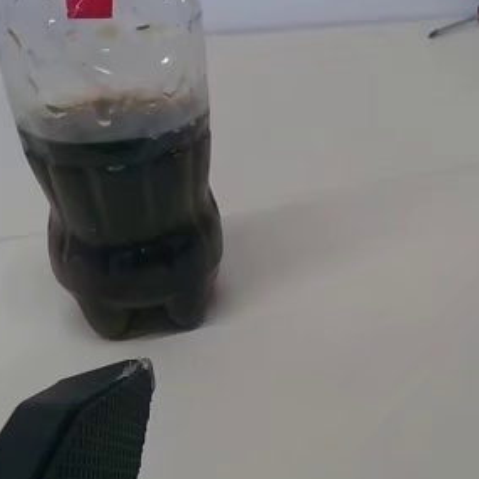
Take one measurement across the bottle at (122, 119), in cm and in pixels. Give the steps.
True span ≈ 5.8 cm
Edges: (18, 130), (209, 110)
Span in pixels = sqrt((209 - 18)^2 + (130 - 110)^2) = 192 px
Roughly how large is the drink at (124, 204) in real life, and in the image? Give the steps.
True span ≈ 7.0 cm
Edges: (110, 99), (139, 309)
Span in pixels = sqrt((139 - 110)^2 + (309 - 99)^2) = 212 px
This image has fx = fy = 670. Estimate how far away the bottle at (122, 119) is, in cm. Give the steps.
Distance = focal length * true span / span in pixels = 670 * 5.8 / 192 = 20.2 cm
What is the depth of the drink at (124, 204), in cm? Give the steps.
Distance = focal length * true span / span in pixels = 670 * 7.0 / 212 = 22.1 cm
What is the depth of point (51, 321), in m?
0.243
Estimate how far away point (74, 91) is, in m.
0.193
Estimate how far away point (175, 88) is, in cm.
20.1
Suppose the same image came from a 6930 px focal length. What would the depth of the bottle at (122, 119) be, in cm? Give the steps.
Distance = focal length * true span / span in pixels = 6930 * 5.8 / 192 = 209.3 cm
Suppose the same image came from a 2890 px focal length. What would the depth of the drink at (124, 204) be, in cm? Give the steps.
Distance = focal length * true span / span in pixels = 2890 * 7.0 / 212 = 95.4 cm
